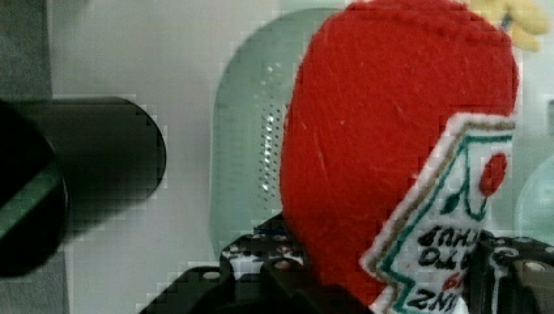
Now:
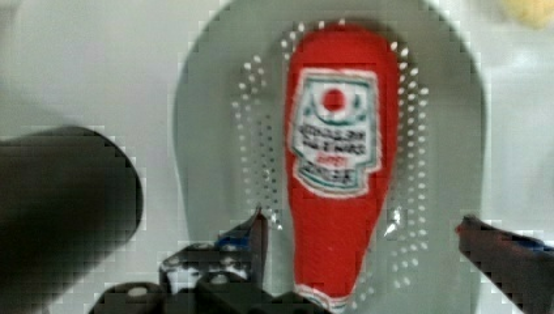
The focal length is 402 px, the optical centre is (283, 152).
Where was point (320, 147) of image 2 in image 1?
moved
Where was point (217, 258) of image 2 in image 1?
on the gripper
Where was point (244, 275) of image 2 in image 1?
on the gripper
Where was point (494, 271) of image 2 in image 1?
on the gripper
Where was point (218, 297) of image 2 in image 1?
on the gripper
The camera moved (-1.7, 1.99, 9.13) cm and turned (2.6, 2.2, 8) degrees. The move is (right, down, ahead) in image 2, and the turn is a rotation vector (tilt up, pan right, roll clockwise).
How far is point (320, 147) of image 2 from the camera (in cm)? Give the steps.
Same point in image 1: it moved, so can't triangulate
Depth ≈ 22.3 cm
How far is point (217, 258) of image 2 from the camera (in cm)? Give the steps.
Same point in image 1: it moves with the camera, so can't triangulate
Depth ≈ 11.7 cm
